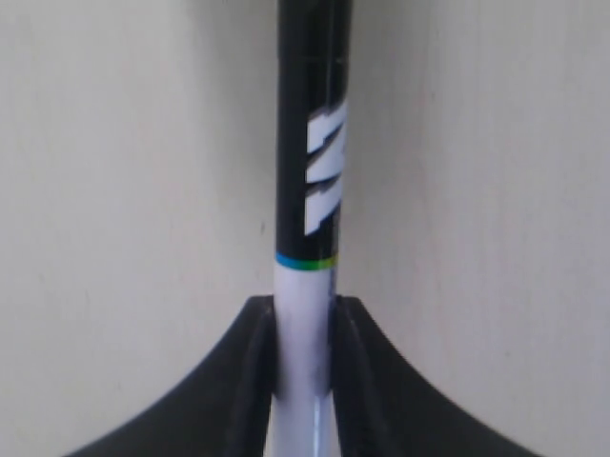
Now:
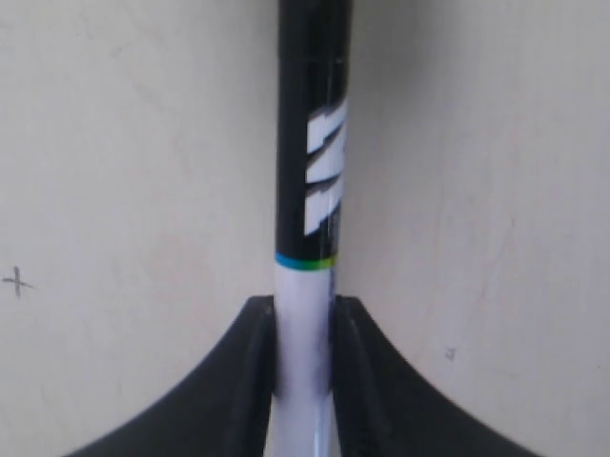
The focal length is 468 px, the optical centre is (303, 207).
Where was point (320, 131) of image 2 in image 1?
moved
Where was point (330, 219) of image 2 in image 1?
moved
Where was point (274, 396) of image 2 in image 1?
moved
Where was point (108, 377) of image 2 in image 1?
out of view
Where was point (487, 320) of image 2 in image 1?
out of view
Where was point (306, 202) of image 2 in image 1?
moved
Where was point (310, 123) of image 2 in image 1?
moved
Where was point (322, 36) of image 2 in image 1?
moved
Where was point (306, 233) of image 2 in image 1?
moved
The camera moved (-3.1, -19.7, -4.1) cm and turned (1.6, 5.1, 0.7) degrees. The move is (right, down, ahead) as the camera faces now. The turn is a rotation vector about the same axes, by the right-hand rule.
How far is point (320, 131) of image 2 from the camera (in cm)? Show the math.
Same point in image 1: it moved, so can't triangulate
Depth ≈ 9.1 cm
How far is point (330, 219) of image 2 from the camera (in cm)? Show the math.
Same point in image 1: it moved, so can't triangulate
Depth ≈ 9.8 cm
